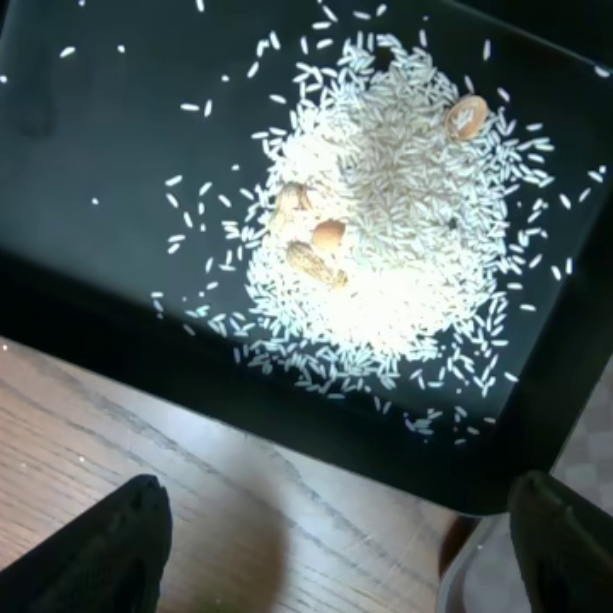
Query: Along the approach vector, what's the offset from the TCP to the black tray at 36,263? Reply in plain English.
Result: Around 146 millimetres to go.
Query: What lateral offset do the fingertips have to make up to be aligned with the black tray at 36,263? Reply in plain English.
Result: Around 125 millimetres left.
